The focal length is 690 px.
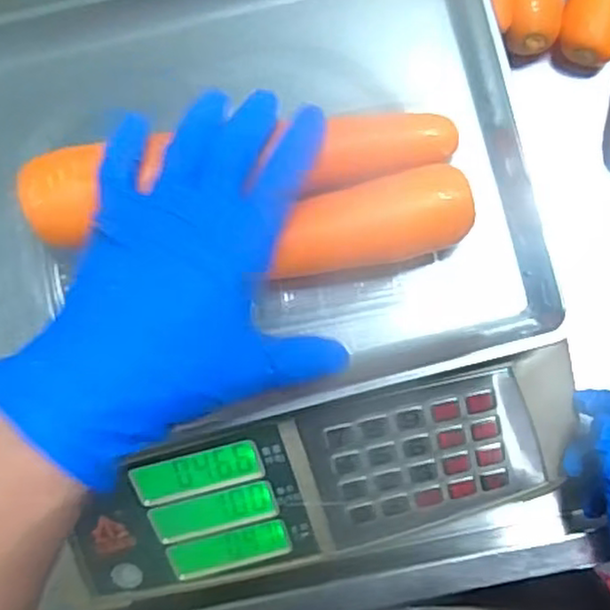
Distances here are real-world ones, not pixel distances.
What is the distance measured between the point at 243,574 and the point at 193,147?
0.269 m

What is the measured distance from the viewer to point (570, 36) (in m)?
0.459

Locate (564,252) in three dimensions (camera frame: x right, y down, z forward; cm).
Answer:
(22.7, -4.5, 57.3)

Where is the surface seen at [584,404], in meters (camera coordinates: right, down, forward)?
(0.171, 0.061, 0.396)

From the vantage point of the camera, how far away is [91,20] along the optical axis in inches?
16.85

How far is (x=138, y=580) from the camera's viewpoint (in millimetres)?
456

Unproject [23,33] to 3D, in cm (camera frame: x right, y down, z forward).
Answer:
(-15.2, -15.2, 42.8)

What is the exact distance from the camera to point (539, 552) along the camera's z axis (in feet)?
1.371

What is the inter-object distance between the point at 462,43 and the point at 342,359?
19.5 cm

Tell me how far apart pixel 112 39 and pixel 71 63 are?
27mm

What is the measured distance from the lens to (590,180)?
0.555 meters

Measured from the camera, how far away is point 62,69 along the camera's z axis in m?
0.426

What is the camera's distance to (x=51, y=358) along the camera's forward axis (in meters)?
0.272

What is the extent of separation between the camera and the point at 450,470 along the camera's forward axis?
410 millimetres

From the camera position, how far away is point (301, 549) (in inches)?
17.44
